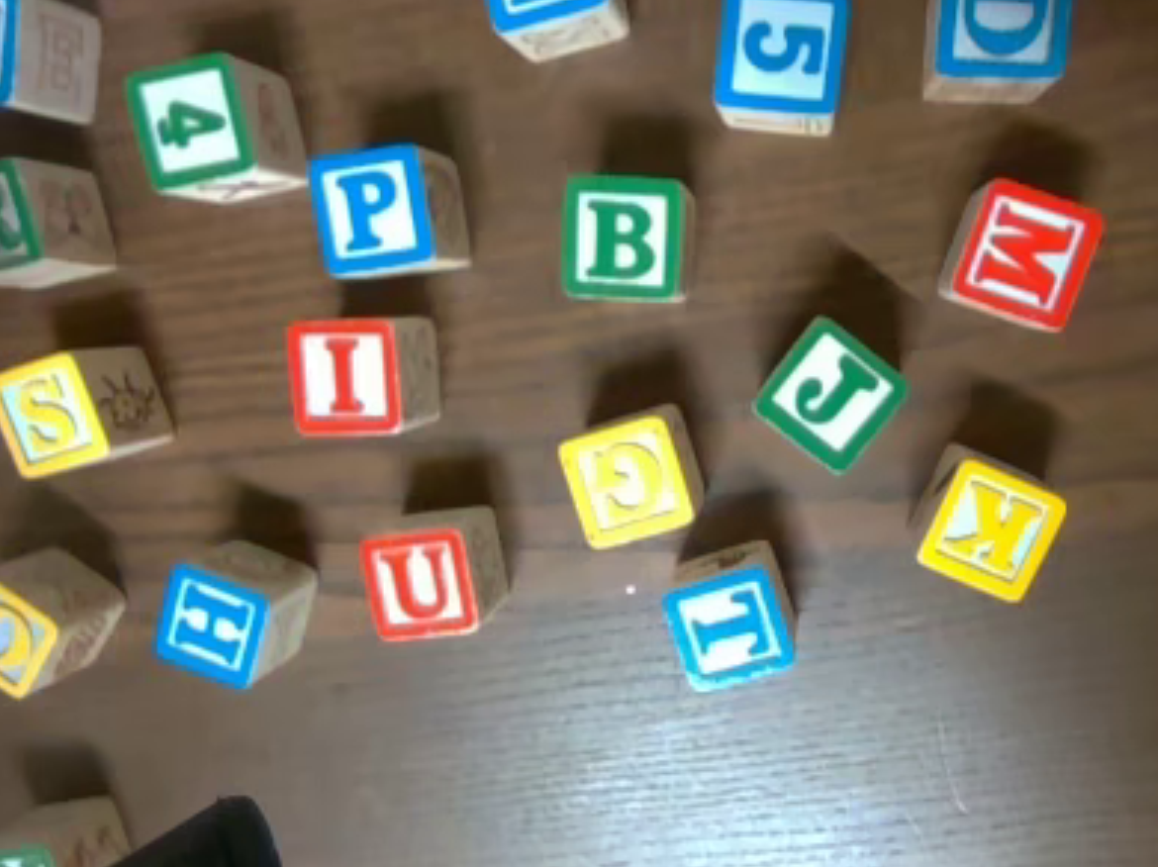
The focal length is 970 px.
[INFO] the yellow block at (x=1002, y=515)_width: 30 mm
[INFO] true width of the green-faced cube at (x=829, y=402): 31 mm
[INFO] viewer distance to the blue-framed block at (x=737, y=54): 234 mm
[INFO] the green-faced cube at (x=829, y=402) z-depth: 249 mm
